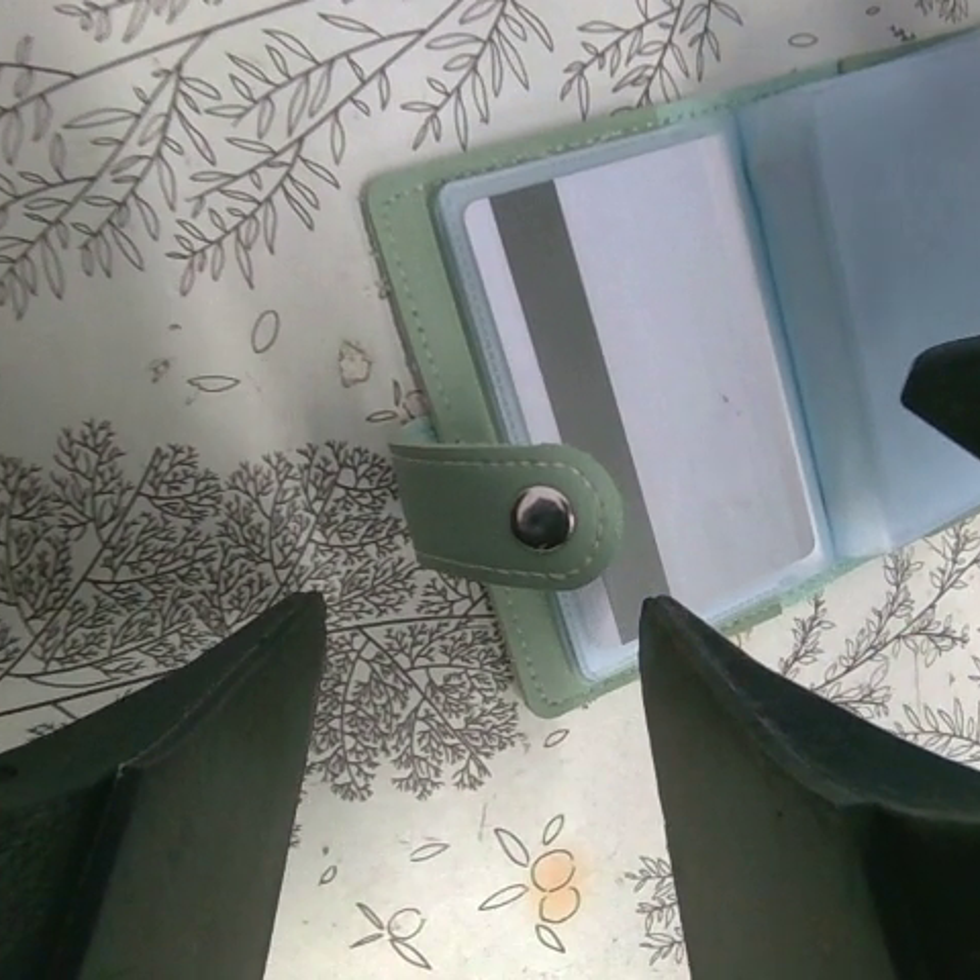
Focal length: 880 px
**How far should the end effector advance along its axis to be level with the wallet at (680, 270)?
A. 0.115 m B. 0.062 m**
B.

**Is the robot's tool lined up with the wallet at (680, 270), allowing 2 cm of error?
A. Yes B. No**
B.

